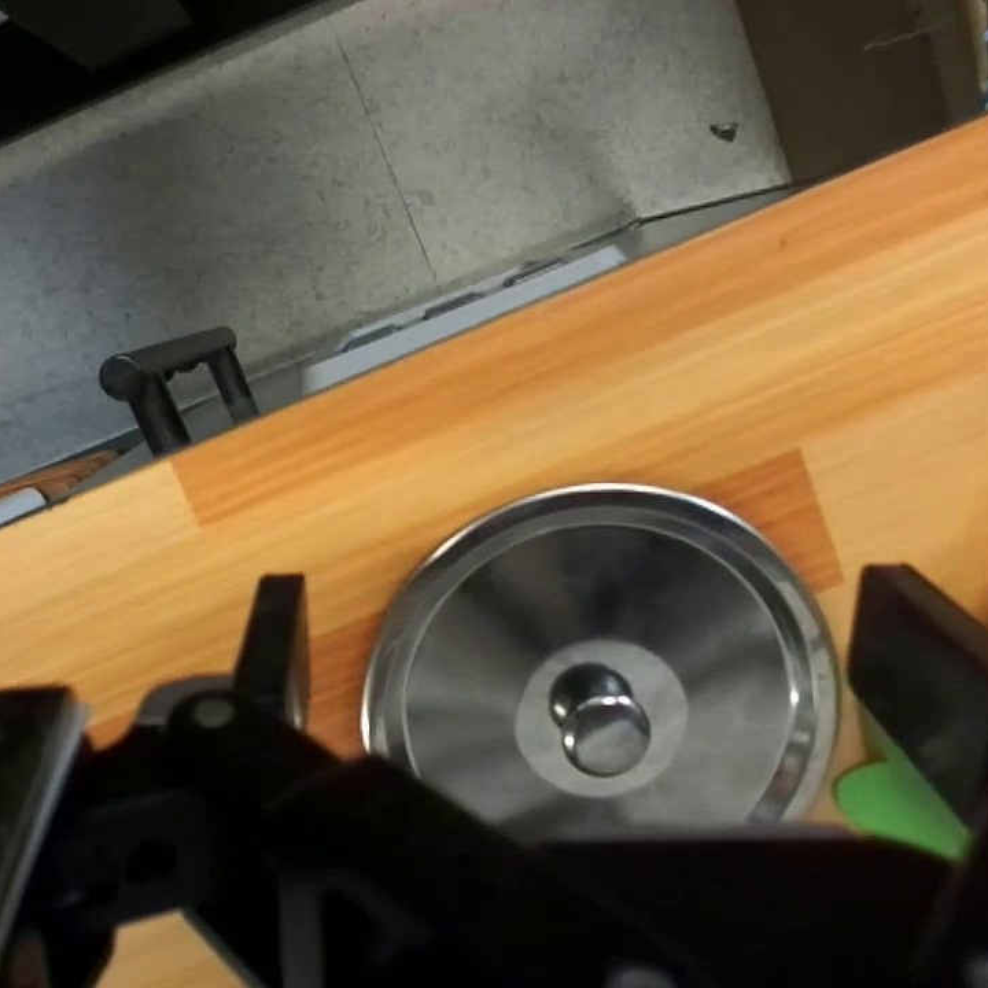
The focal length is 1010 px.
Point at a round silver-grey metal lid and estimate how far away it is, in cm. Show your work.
Location: (607, 688)
Opposite edges: (368, 674), (831, 645)
Size in pixels = sqrt((831 - 368)^2 + (674 - 645)^2) = 464 px
Real size: about 9.6 cm
Depth = focal length * real size / size in pixels = 1010 * 9.6 / 464 = 20.9 cm
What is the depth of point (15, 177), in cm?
76.0
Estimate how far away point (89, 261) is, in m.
0.774
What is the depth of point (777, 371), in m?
0.203
